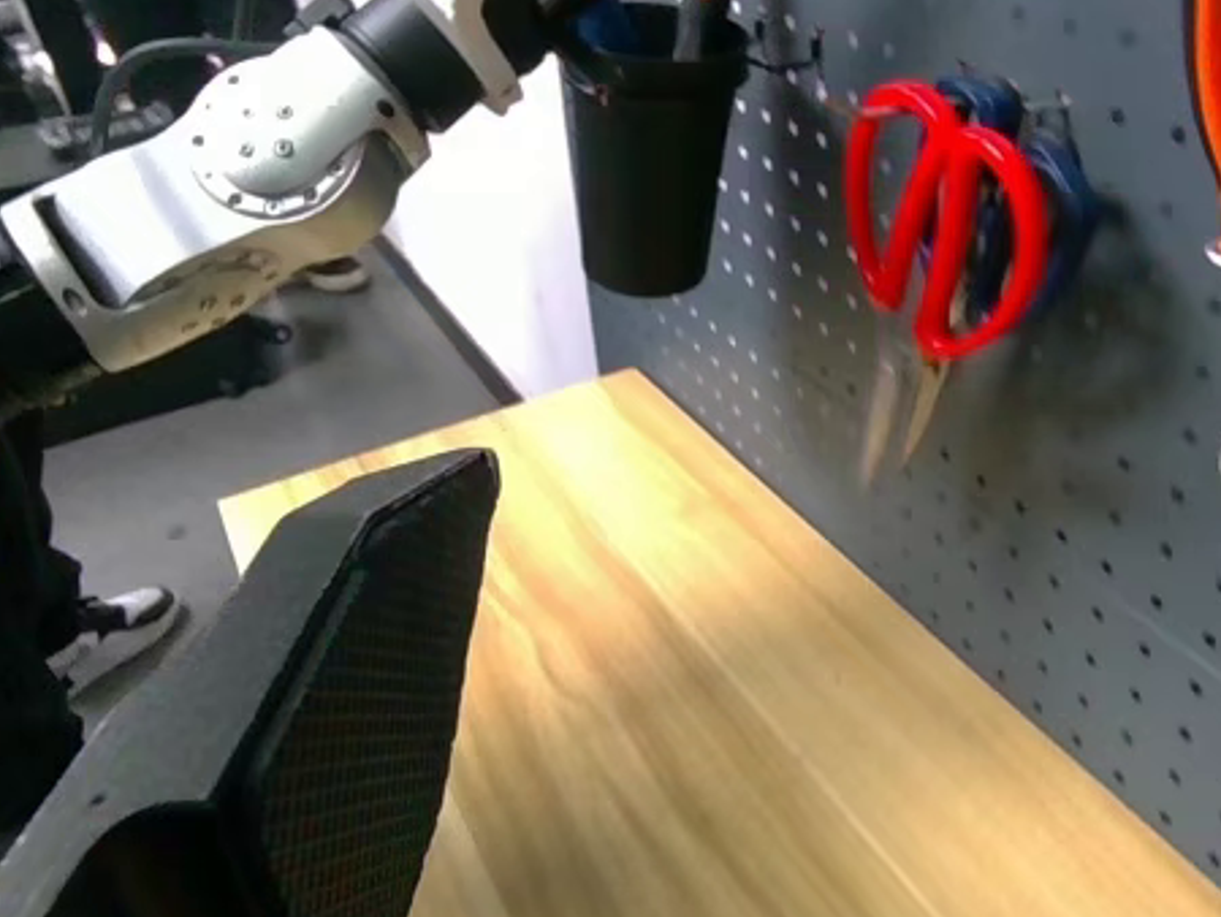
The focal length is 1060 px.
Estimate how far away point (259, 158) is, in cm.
33.0
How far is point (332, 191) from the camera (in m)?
0.338
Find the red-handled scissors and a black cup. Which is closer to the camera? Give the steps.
Red-handled scissors: pixel (964, 164), depth ≈ 33.6 cm
Black cup: pixel (622, 150), depth ≈ 44.3 cm
Compare the depths: 33.6 < 44.3
Closer: red-handled scissors
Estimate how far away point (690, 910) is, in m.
0.416
